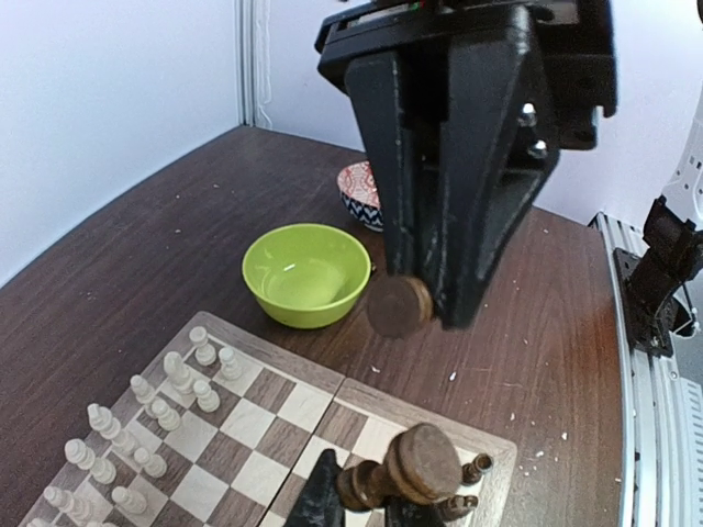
In this photo, of the surface at column 421, row 393 and the surface at column 584, row 240, the one closer to the camera is the surface at column 421, row 393.
Ranking the surface at column 245, row 345 and the surface at column 93, row 239 by depth, the farther comes out as the surface at column 93, row 239.
Of the surface at column 299, row 91 and the surface at column 394, row 144, the more remote from the camera is the surface at column 299, row 91.
The actual distance between the surface at column 166, row 198 and the surface at column 421, row 393 is close to 43 cm.
The range from the camera to the surface at column 166, row 198 is 47 cm.
The surface at column 584, row 240 lies at a distance from the surface at column 93, row 239 of about 70 cm.
